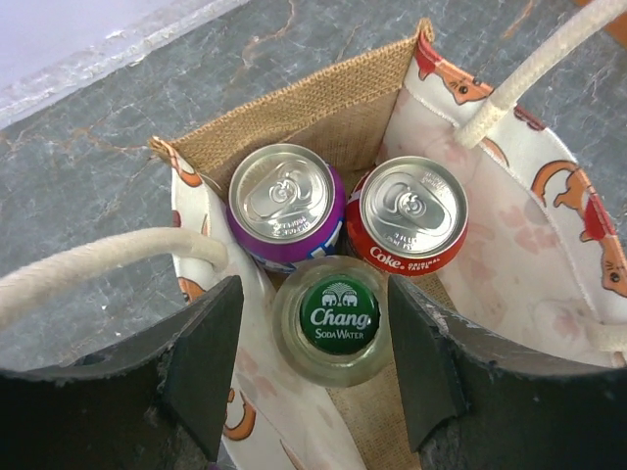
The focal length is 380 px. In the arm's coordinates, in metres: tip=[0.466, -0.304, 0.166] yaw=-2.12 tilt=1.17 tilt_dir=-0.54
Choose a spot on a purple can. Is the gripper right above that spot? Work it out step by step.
Purple can: pixel (286, 195)
Where the gripper would land: (313, 283)
Offset right in the picture ≈ -0.014 m
Offset up in the picture ≈ 0.050 m
Picture right, in the arm's axes = (cos(yaw), sin(yaw)) = (cos(-2.12), sin(-2.12)) = (-0.522, -0.853)
Picture up, in the arm's axes = (-sin(yaw), cos(yaw)) = (0.853, -0.522)
Move = offset right · picture right + offset up · picture up = -0.014 · (-0.522, -0.853) + 0.050 · (0.853, -0.522) = (0.050, -0.014) m
Goal = tip + move = (0.466, -0.304) + (0.050, -0.014) = (0.516, -0.318) m
Length of the move = √(0.050² + (-0.014)²) = 0.052 m
Lined up (within 0.02 m)? 0.052 ≥ 0.02, so no
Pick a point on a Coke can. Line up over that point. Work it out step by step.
Coke can: pixel (408, 206)
Where the gripper would land: (313, 283)
Offset right in the picture ≈ 0.045 m
Offset up in the picture ≈ 0.043 m
Picture right, in the arm's axes = (cos(yaw), sin(yaw)) = (cos(-2.12), sin(-2.12)) = (-0.522, -0.853)
Picture up, in the arm's axes = (-sin(yaw), cos(yaw)) = (0.853, -0.522)
Move = offset right · picture right + offset up · picture up = 0.045 · (-0.522, -0.853) + 0.043 · (0.853, -0.522) = (0.013, -0.061) m
Goal = tip + move = (0.466, -0.304) + (0.013, -0.061) = (0.479, -0.365) m
Length of the move = √(0.013² + (-0.061)²) = 0.062 m
Lined up already (within 0.02 m)? 0.062 ≥ 0.02, so no
